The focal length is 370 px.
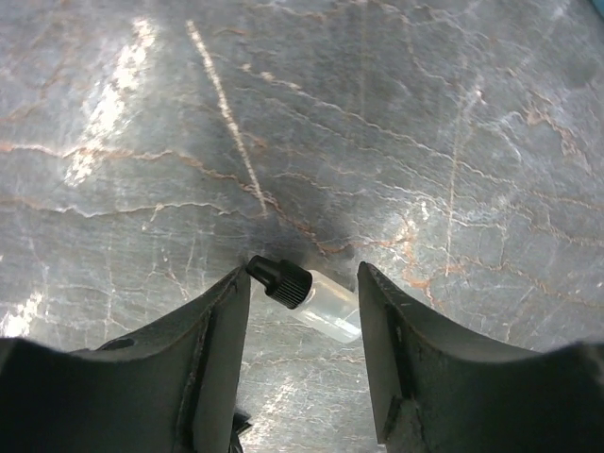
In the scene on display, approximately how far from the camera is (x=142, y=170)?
5.02 inches

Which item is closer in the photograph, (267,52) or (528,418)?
(528,418)

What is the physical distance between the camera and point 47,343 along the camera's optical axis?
0.15 metres

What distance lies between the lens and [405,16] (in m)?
0.12

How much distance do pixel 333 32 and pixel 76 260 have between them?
4.83 inches

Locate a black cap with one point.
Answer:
(289, 283)

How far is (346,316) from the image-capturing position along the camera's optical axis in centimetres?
15.6

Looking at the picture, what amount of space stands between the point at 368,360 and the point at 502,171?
95 mm

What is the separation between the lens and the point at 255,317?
0.531ft

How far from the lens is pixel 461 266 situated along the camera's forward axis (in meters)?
0.17

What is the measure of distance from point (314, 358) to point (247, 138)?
10.9 centimetres

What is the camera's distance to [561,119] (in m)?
0.15

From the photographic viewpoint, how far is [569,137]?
151 mm

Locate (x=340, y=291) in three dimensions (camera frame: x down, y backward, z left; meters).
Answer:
(0.026, -0.155, -0.014)

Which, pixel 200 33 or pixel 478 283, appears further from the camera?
pixel 478 283

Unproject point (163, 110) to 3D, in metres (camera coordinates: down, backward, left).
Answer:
(-0.038, -0.121, 0.047)

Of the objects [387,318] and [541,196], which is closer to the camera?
[387,318]

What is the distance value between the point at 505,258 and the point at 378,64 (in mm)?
108
